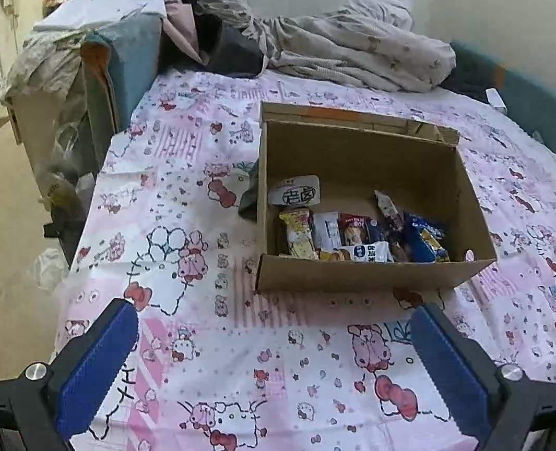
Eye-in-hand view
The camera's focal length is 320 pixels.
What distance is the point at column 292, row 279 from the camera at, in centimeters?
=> 33.9
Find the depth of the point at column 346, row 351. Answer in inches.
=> 12.6
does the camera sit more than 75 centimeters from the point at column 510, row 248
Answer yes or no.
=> no
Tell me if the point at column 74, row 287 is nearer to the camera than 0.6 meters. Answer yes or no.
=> yes
